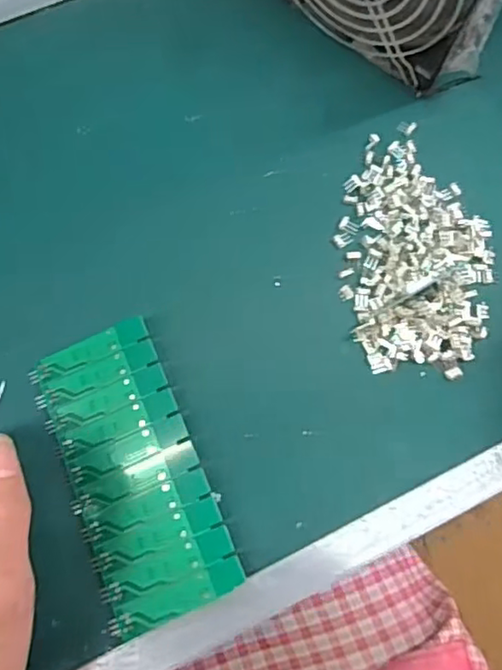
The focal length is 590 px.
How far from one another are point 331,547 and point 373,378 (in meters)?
0.085

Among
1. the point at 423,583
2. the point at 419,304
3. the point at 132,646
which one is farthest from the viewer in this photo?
the point at 423,583

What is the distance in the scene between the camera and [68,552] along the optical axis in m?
0.301

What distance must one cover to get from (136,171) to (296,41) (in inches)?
5.38

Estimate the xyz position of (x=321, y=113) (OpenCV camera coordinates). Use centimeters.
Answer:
(4.4, -13.9, 35.6)

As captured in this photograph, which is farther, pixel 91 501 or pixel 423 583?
pixel 423 583

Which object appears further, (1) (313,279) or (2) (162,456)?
(1) (313,279)

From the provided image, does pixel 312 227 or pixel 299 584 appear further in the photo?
pixel 312 227

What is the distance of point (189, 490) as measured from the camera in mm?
297

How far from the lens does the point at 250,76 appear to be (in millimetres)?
361

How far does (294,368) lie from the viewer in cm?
32.5

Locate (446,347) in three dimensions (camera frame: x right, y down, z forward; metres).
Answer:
(0.103, 0.005, 0.323)

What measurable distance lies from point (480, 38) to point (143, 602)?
0.339 metres

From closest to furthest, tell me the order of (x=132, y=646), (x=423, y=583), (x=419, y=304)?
(x=132, y=646) → (x=419, y=304) → (x=423, y=583)

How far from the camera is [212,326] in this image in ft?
1.080

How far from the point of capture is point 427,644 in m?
0.447

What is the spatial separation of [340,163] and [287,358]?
4.80 inches

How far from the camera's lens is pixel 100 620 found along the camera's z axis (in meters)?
0.298

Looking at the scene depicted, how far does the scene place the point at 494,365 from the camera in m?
0.324

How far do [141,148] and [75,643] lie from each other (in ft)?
0.870

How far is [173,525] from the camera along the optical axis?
0.967 feet

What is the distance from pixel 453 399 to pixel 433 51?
0.646 ft

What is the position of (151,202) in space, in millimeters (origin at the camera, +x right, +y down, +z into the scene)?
(-61, -81, 349)
